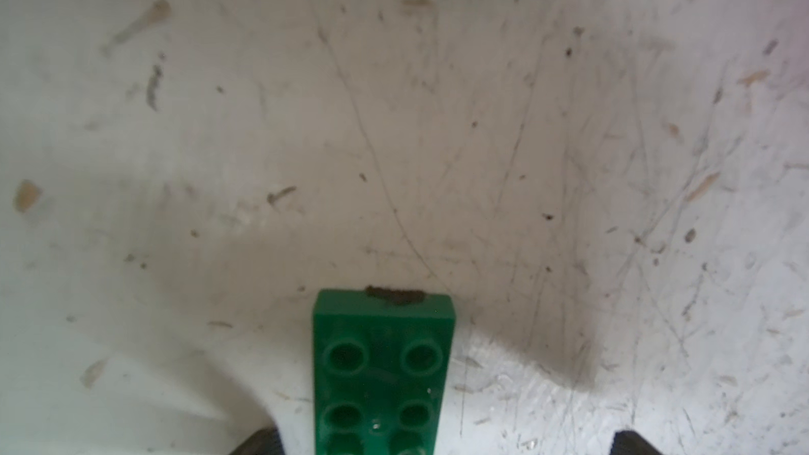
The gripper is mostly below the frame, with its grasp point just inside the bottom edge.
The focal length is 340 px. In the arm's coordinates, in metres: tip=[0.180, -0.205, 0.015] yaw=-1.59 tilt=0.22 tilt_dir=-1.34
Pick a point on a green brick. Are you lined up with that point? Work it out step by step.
Green brick: pixel (382, 335)
Going straight down, the gripper lands at: (440, 423)
Gap right in the image ≈ -0.015 m
Gap up in the image ≈ 0.040 m
Image right, in the arm's axes = (cos(yaw), sin(yaw)) = (cos(-1.59), sin(-1.59)) = (-0.019, -1.000)
Image up, in the arm's axes = (-sin(yaw), cos(yaw)) = (1.000, -0.019)
Move = gap right × image right + gap up × image up = -0.015 × (-0.019, -1.000) + 0.040 × (1.000, -0.019) = (0.040, 0.014) m
Goal = tip + move = (0.180, -0.205) + (0.040, 0.014) = (0.220, -0.191) m
Distance to move = √(0.040² + 0.014²) = 0.042 m
Lined up (within 0.02 m)? 0.042 ≥ 0.02, so no
